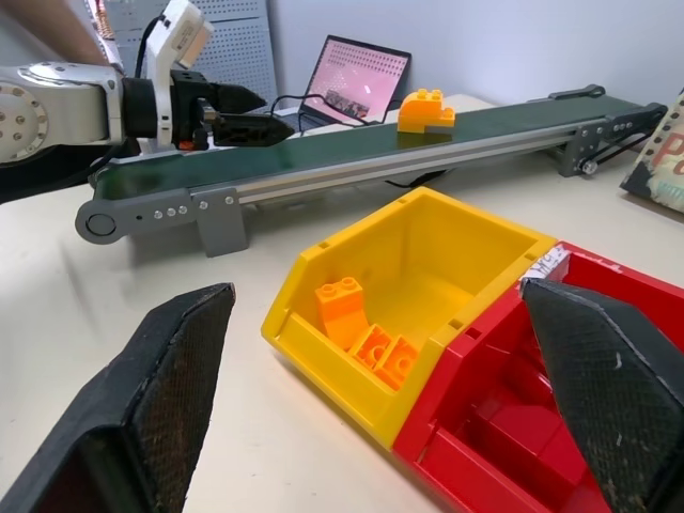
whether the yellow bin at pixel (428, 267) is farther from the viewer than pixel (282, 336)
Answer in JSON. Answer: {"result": true}
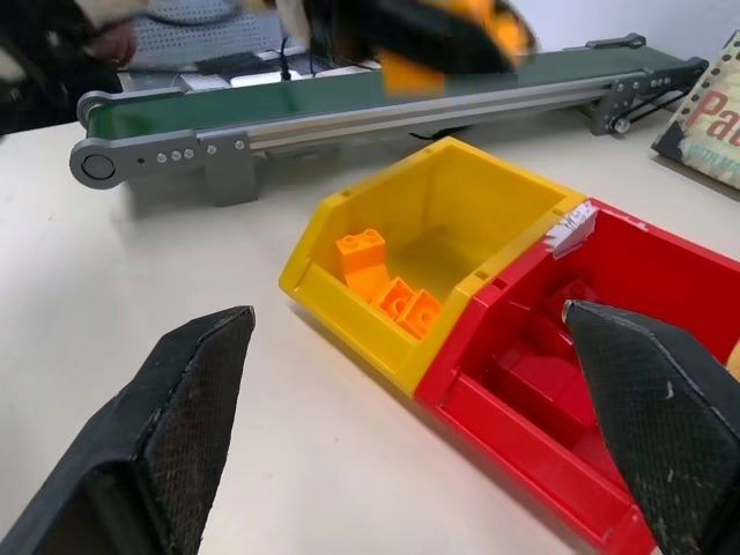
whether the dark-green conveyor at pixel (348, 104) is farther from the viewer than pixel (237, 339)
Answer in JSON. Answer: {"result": true}
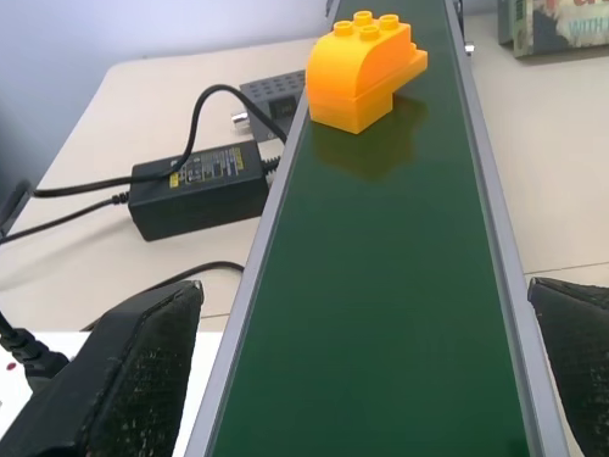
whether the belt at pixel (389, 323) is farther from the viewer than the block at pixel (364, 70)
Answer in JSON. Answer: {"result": false}
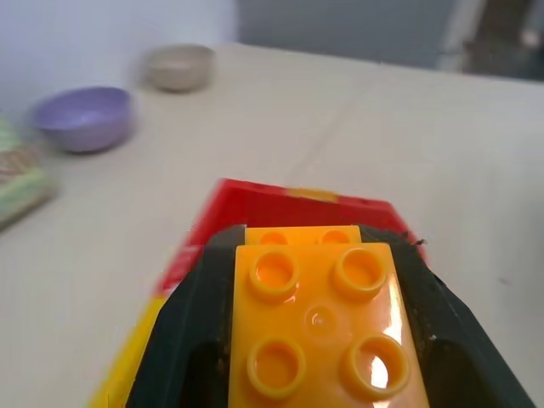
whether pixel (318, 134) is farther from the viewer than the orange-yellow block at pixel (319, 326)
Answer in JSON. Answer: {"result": true}
